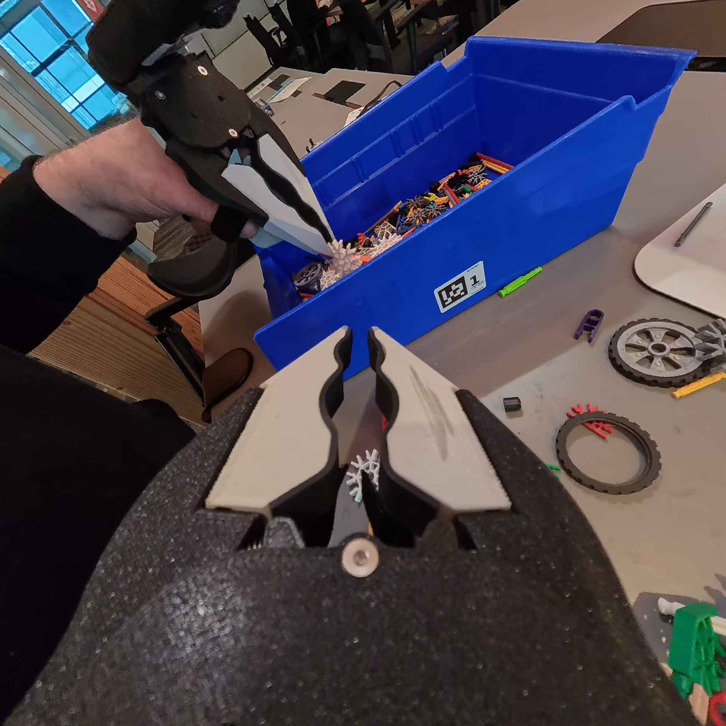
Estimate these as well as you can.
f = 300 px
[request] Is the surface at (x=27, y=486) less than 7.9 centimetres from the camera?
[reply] no
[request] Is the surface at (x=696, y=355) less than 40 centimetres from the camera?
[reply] yes
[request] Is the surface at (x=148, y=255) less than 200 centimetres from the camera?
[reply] no
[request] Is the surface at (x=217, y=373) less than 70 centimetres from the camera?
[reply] yes
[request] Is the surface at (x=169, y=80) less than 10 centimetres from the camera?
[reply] no
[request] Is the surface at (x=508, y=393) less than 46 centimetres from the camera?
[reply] yes
